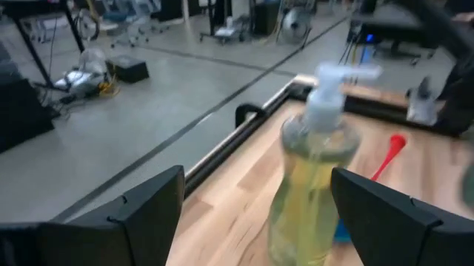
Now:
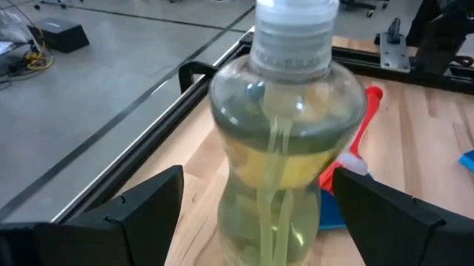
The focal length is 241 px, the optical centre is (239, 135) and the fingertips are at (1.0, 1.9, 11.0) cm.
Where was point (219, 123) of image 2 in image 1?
[284, 146]
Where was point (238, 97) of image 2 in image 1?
[295, 134]
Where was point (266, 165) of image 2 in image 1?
[306, 171]
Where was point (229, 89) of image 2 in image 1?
[291, 129]
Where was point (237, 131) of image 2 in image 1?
[293, 153]
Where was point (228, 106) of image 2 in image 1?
[290, 138]
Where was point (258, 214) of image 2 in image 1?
[298, 207]
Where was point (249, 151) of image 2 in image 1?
[297, 163]
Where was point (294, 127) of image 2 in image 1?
[321, 152]
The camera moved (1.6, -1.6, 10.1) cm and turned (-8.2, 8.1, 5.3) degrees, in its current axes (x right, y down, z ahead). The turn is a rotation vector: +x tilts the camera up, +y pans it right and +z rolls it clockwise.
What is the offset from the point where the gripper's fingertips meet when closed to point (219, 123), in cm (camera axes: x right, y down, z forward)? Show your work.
Match in image 1: (284, 146)
Lens distortion: small
With the camera's turn undone = (284, 146) rotated by (8.2, -8.1, -5.3) degrees = (249, 109)
Disparity in x = 249 - 219 = 30 px
Pixels from centre = 249 - 239 = 10 px
Depth = (focal length × move right - pixels from centre × move ahead) / disparity = (241 × 1.6 - 10 × 10.1) / 30 = (385.6 - 101) / 30 = 284.6 / 30 = 9.5 cm
Right of the camera = (x - centre x) × depth / focal length = (219 - 239) × 9.5 / 241 = -0.8 cm
Down from the camera = (y - centre y) × depth / focal length = (123 - 135) × 9.5 / 241 = -0.5 cm
From the fingertips = (right, down, depth) - fingertips = (-0.8, -0.5, 9.5) - (1.0, 1.9, 11.0) = (-1.8, -2.4, -1.5) cm
Would the fingertips close on that exact spot? no
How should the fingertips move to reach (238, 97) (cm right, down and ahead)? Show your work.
Match in image 1: (295, 134)
Lens distortion: small
With the camera's turn undone = (295, 134) rotated by (8.2, -8.1, -5.3) degrees = (259, 96)
Disparity in x = 259 - 238 = 21 px
Pixels from centre = 259 - 239 = 20 px
Depth = (focal length × move right - pixels from centre × move ahead) / disparity = (241 × 1.6 - 20 × 10.1) / 21 = (385.6 - 202) / 21 = 183.6 / 21 = 8.7 cm
Right of the camera = (x - centre x) × depth / focal length = (238 - 239) × 8.7 / 241 = 0.0 cm
Down from the camera = (y - centre y) × depth / focal length = (97 - 135) × 8.7 / 241 = -1.4 cm
From the fingertips = (right, down, depth) - fingertips = (0.0, -1.4, 8.7) - (1.0, 1.9, 11.0) = (-1.0, -3.3, -2.3) cm
Would the fingertips close on that exact spot? no
